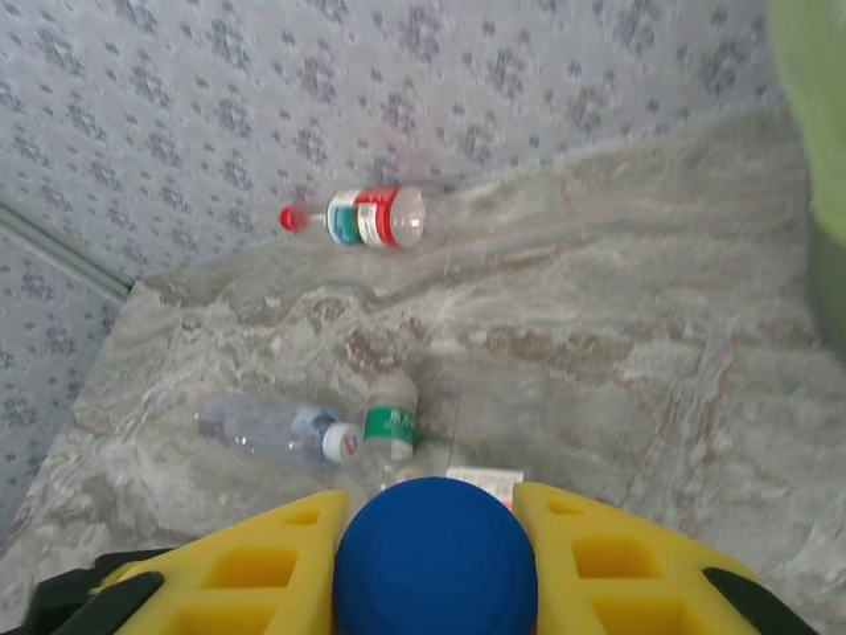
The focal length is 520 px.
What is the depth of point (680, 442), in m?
0.34
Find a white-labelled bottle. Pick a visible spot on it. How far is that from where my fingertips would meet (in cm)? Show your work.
Where the fingertips would meet: pixel (430, 513), depth ~ 9.3 cm
White-labelled bottle: pixel (372, 217), depth ~ 53.1 cm
Forward = object depth - fingertip depth = 53.1 - 9.3 = 43.8 cm
Right of the fingertips ~ -5.5 cm
Down from the fingertips ~ -13.9 cm
Total distance = sqrt(forward**2 + right**2 + down**2) = sqrt(43.8**2 + (-5.5)**2 + (-13.9)**2) = 46.3 cm
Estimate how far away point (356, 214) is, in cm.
54.3
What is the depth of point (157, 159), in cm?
62.5
